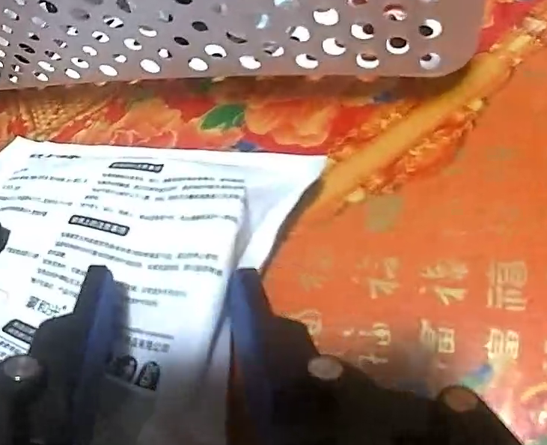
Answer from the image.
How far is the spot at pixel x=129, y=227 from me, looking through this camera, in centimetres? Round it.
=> Roughly 14 cm.
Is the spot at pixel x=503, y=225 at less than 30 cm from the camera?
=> Yes.
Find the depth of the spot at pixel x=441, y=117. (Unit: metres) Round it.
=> Roughly 0.16 m.
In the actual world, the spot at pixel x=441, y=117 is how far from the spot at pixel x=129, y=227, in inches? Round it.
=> Roughly 5 in.
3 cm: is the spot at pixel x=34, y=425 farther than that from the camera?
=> Yes.
